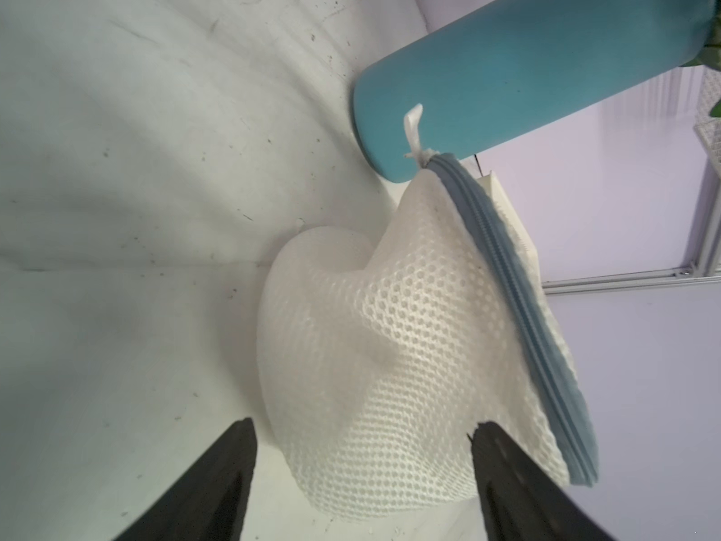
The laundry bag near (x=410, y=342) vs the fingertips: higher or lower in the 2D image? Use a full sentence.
In the 2D image, the laundry bag near (x=410, y=342) appears higher than the fingertips.

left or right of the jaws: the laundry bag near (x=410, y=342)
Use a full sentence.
Horizontally, the laundry bag is offset from the gripper to the right.

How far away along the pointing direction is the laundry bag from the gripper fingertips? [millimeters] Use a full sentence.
In the gripper's forward direction, the gap from the tips to the laundry bag measures 27mm.

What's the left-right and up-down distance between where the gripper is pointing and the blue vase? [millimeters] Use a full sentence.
For a straight-on approach to the blue vase, shift the end effector 98mm right and 109mm up.

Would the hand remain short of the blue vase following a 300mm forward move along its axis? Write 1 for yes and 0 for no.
0

